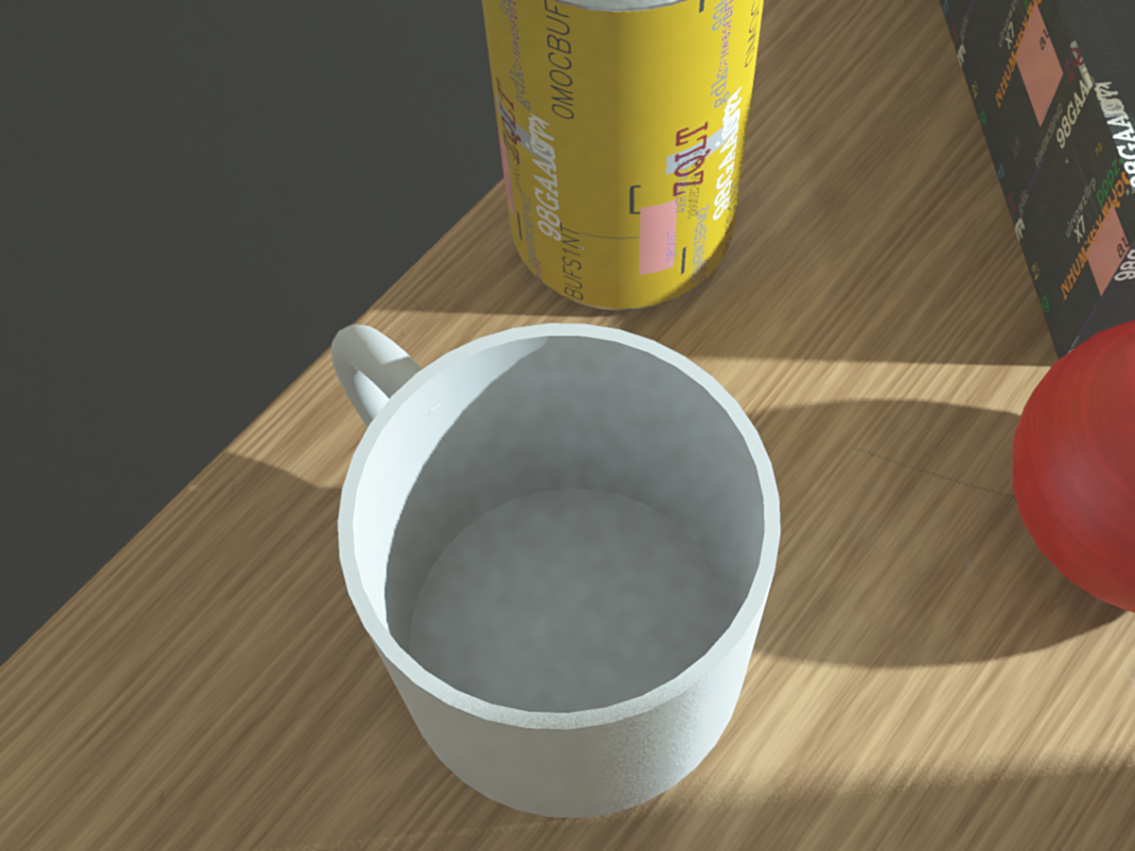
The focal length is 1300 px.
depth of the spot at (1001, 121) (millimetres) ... 381
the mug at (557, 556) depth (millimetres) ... 334
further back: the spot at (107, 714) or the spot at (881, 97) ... spot at (881, 97)
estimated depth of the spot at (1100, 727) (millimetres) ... 312
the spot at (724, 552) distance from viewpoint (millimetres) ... 315
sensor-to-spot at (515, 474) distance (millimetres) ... 329
